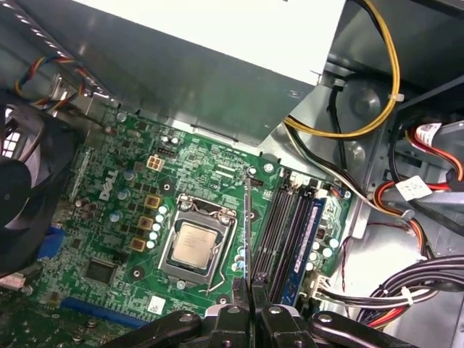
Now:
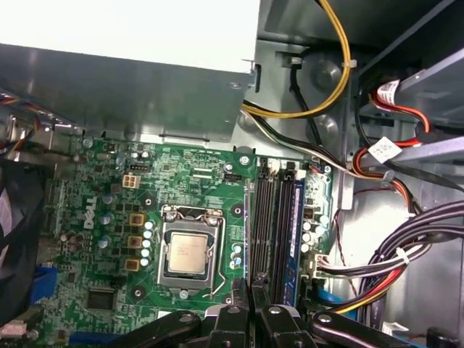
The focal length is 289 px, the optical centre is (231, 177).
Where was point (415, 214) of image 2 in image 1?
[426, 258]
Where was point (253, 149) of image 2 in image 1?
[278, 159]
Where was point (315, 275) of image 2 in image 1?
[314, 296]
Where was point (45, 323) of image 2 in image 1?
[41, 282]
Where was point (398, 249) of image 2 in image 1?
[404, 288]
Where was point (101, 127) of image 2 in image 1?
[136, 104]
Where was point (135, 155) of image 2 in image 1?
[165, 139]
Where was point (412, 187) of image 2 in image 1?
[428, 230]
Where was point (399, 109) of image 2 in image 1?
[435, 151]
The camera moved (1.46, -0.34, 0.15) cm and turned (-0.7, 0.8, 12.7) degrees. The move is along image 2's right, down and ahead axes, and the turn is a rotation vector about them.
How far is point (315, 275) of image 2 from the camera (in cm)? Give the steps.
In image 1: (314, 296)
Lens distortion: small
With the camera's turn undone = (314, 296) rotated by (0.7, -0.8, -12.7) degrees = (333, 271)
Shift in x = 333 - 315 = 18 px
Pixels from centre = 333 - 231 = 102 px
Depth = (focal length * move right - pixels from centre * move ahead) / shift = (289 * 1.46 - 102 * 0.15) / 18 = (421.94 - 15.3) / 18 = 406.64 / 18 = 22.6 cm
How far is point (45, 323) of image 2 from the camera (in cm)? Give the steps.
In image 1: (41, 282)
Lens distortion: small
With the camera's turn undone = (41, 282) rotated by (0.7, -0.8, -12.7) degrees = (64, 319)
Shift in x = 64 - 45 = 19 px
Pixels from centre = 64 - 231 = -167 px
Depth = (focal length * move right - pixels from centre * move ahead) / shift = (289 * 1.46 - (-167) * 0.15) / 19 = (421.94 - (-25.05)) / 19 = 446.99 / 19 = 23.5 cm
